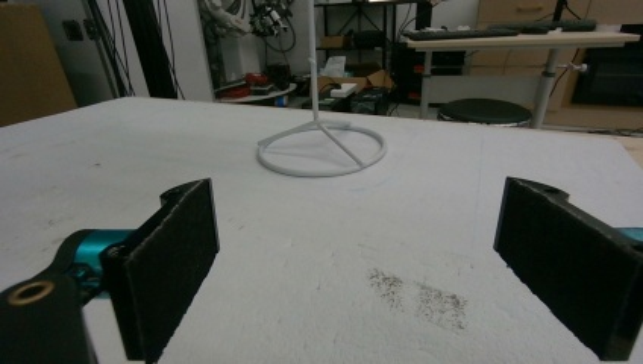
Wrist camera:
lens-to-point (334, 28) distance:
3.14 m
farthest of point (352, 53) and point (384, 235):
point (352, 53)
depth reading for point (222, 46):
2.60 m
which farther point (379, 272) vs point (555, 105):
point (555, 105)
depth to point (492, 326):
0.15 m
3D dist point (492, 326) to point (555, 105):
2.46 m
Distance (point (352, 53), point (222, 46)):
1.11 m
